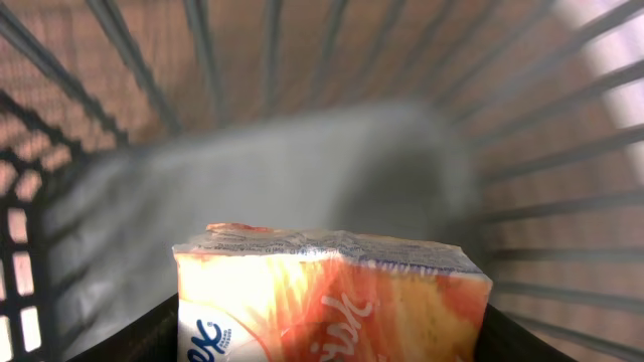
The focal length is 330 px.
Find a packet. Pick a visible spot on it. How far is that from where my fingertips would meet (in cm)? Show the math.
Where the fingertips would meet: pixel (321, 296), depth ≈ 9.5 cm
Packet: pixel (320, 296), depth ≈ 6.5 cm
Ahead = object depth − fingertip depth = 6.5 − 9.5 = -3.0 cm
Right of the fingertips ≈ 0.0 cm
Down from the fingertips ≈ -1.1 cm
Total distance = √(ahead² + right² + down²) = √((-3.0)² + 0.0² + (-1.1)²) = 3.2 cm
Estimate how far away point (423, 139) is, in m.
0.33
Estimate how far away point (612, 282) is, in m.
0.22
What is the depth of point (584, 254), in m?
0.23
